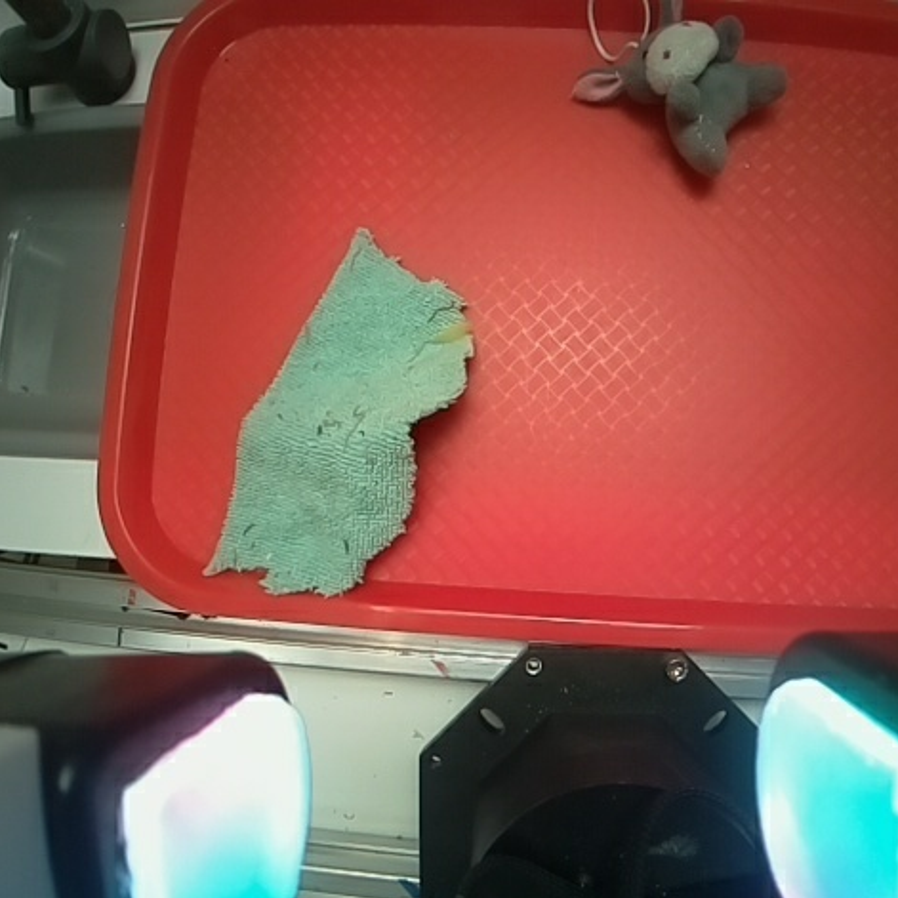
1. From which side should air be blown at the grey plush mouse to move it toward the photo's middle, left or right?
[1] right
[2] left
1
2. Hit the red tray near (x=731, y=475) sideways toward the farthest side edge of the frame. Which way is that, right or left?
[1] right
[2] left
2
